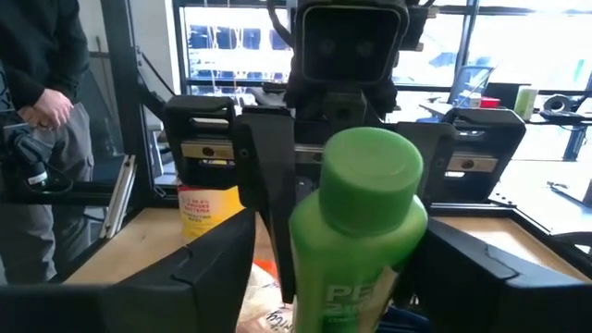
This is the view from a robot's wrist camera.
The spot at pixel (239,30): less than 2 metres from camera?
no
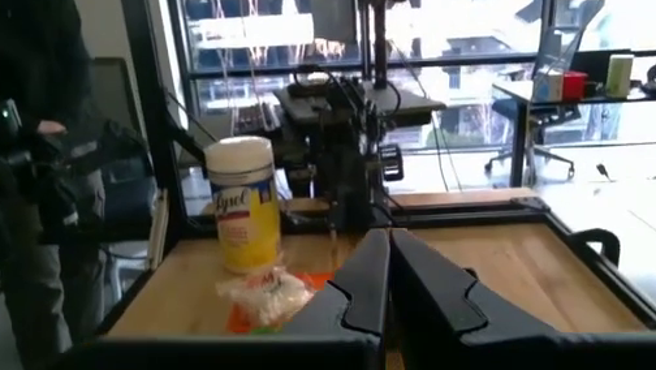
The spot at pixel (208,5): less than 2 metres from camera?
no
